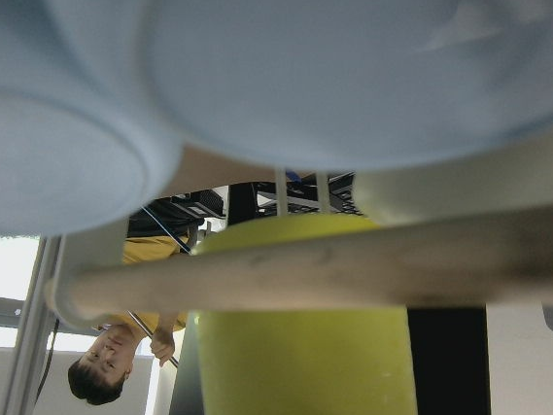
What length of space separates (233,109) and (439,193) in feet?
0.17

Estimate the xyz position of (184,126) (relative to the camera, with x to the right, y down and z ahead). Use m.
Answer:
(-0.016, -0.014, 0.077)

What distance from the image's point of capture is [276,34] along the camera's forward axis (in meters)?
0.08

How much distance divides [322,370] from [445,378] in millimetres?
373

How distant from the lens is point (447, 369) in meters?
0.42

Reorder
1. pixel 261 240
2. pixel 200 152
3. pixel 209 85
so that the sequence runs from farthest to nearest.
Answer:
pixel 200 152 → pixel 261 240 → pixel 209 85

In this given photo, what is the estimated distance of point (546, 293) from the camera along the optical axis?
0.216 ft

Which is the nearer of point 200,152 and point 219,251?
point 219,251

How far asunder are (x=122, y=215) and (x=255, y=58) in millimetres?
48

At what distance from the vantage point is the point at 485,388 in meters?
0.40

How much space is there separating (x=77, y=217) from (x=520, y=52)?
0.10 meters

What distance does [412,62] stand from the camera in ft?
0.29

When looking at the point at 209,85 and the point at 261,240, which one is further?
the point at 261,240

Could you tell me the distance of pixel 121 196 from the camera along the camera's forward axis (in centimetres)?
8.9

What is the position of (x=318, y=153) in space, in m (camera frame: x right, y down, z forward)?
(0.009, -0.012, 0.098)

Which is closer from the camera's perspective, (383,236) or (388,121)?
(383,236)

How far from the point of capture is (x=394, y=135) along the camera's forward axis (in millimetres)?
93

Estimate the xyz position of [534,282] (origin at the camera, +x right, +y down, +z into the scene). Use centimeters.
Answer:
(3.7, 1.1, 6.5)

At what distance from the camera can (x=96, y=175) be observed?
8.0cm

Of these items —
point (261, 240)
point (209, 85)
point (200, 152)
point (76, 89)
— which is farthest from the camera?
point (200, 152)

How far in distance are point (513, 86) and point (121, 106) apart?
7.9 centimetres

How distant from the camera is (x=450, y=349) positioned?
1.397 feet
